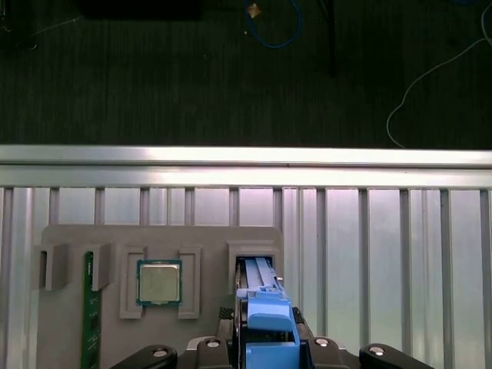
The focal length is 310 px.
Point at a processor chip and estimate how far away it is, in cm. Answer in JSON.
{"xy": [157, 276], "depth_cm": 24.4}
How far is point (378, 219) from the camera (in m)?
0.277
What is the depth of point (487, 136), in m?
1.146
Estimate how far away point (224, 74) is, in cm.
109.6
